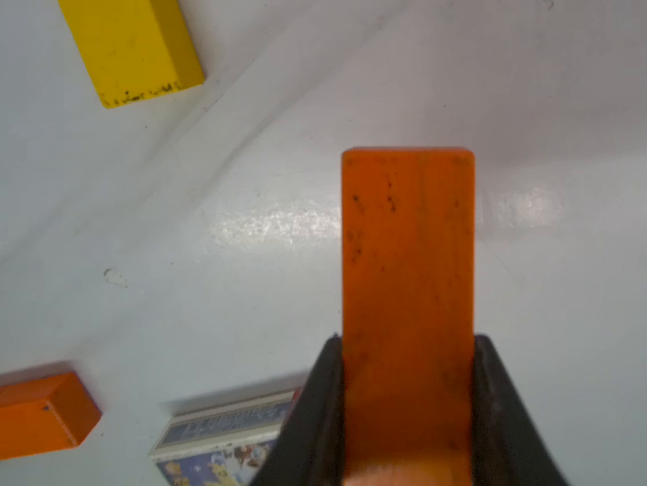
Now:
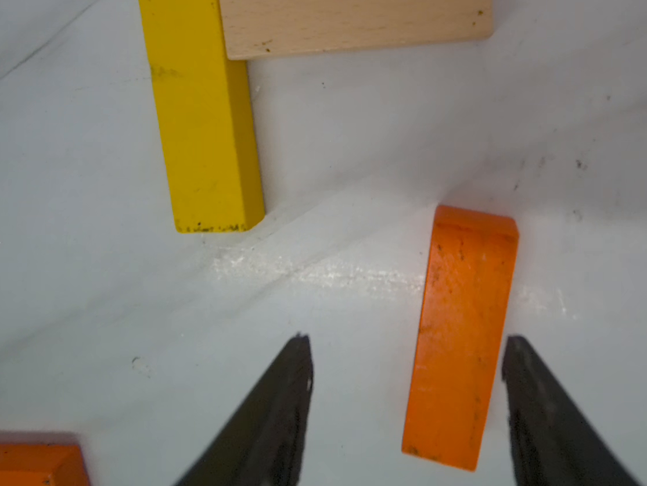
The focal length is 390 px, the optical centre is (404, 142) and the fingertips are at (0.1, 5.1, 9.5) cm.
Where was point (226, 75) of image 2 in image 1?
out of view
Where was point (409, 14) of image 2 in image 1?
out of view
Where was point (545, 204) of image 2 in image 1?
out of view
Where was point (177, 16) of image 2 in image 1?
out of view
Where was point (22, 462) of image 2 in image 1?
[17, 396]
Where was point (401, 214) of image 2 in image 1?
[354, 45]
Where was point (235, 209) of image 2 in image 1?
[163, 65]
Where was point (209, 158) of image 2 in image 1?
[118, 7]
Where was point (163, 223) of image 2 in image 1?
[89, 101]
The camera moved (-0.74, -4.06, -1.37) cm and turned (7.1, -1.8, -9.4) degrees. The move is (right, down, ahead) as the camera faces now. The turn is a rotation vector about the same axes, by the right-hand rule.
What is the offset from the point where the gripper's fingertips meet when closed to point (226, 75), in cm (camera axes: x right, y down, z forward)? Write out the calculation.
Match in image 1: out of view, so can't triangulate
Depth by eye ≈ 13.1 cm
Right of the camera ≈ -6.0 cm
Down from the camera ≈ -2.1 cm
From the fingertips = (right, down, depth) - fingertips = (-6.0, -2.1, 13.1) - (0.1, 5.1, 9.5) = (-6.1, -7.2, 3.6) cm
Would the fingertips close on that exact spot? no
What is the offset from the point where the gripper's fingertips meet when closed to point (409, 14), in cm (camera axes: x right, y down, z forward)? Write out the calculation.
Match in image 1: out of view, so can't triangulate
Depth by eye ≈ 12.0 cm
Right of the camera ≈ 0.2 cm
Down from the camera ≈ -3.7 cm
From the fingertips = (right, down, depth) - fingertips = (0.2, -3.7, 12.0) - (0.1, 5.1, 9.5) = (0.1, -8.8, 2.5) cm
Would the fingertips close on that exact spot? no
